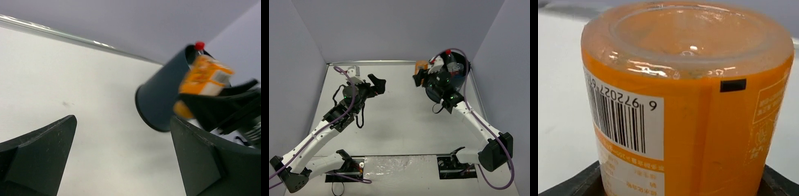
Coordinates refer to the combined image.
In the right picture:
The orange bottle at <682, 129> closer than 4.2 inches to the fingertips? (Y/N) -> Y
